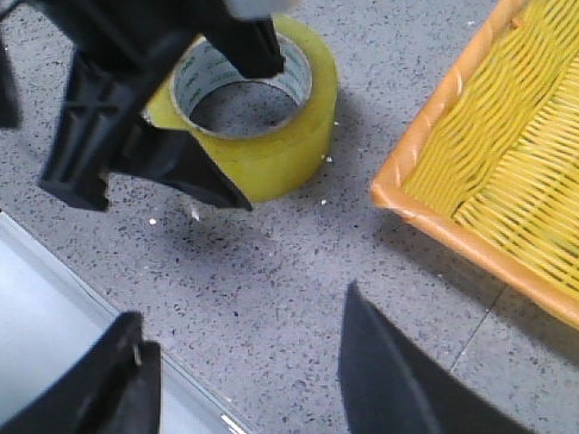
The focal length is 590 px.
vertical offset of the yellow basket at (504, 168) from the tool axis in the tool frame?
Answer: 3.6 cm down
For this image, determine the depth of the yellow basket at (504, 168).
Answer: approximately 33.6 cm
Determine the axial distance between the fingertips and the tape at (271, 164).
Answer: approximately 20.3 cm
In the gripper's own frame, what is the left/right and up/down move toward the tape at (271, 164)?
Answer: 1.5 cm to the right; 2.7 cm down
